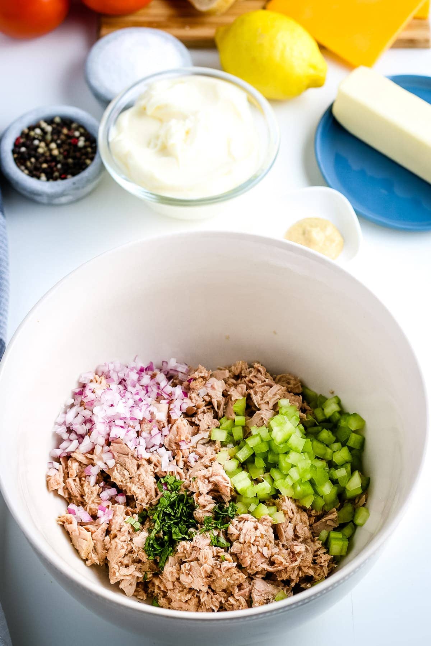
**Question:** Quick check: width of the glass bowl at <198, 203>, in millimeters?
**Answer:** 120 millimeters

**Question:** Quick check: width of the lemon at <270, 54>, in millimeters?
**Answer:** 53 millimeters

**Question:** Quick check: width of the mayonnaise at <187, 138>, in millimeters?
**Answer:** 97 millimeters

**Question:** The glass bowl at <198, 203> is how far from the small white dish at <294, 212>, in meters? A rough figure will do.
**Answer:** 0.07 meters

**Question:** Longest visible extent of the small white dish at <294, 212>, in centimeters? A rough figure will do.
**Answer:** 10 centimeters

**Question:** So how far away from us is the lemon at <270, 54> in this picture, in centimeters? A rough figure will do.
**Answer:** 61 centimeters

